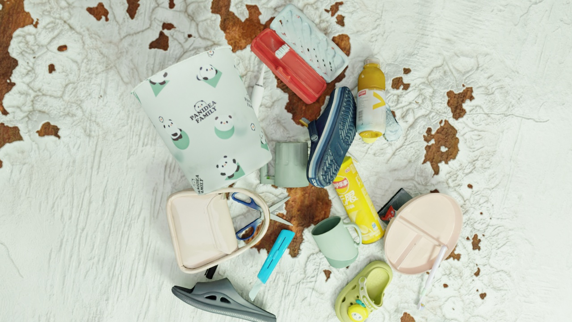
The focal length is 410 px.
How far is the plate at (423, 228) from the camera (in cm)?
101.6
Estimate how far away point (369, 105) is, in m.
0.932
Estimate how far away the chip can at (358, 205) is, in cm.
100.4
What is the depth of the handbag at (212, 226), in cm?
96.5
